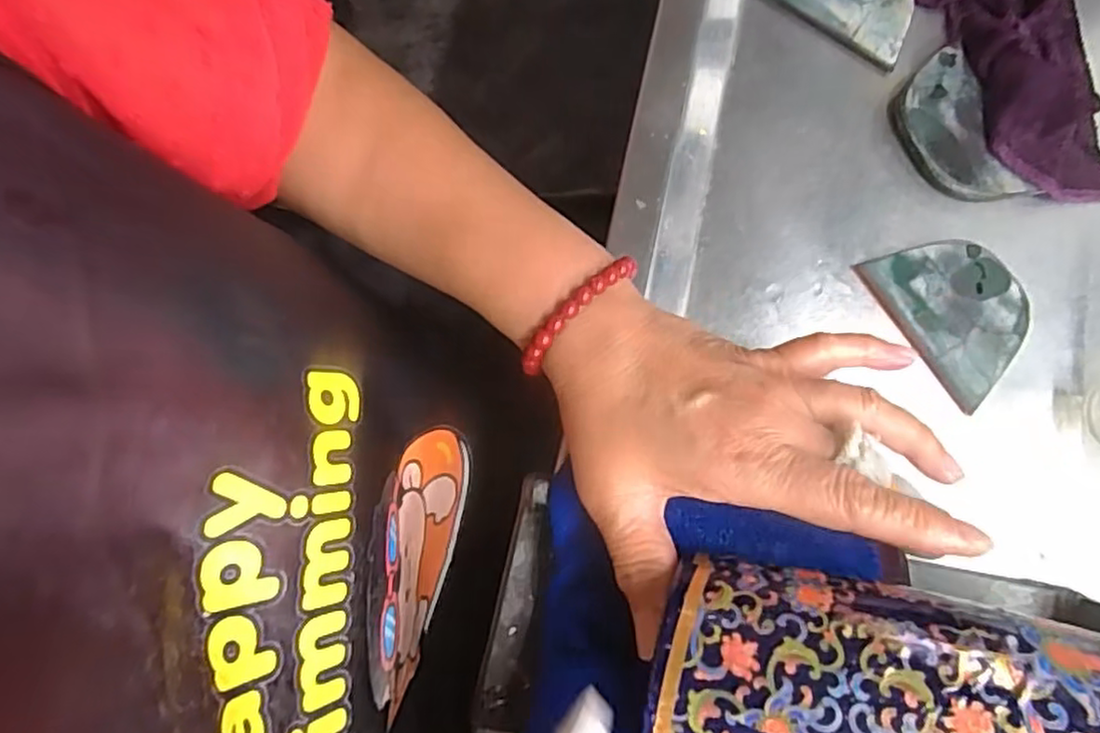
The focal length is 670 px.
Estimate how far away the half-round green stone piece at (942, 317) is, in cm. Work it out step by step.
Edge pixels: (857, 264), (973, 414)
Actual size ~ 9.2 cm
Apparent size = sqrt((973 - 857)**2 + (414 - 264)**2) = 190 px
Depth = focal length * actual size / apparent size = 670 * 9.2 / 190 = 32.4 cm
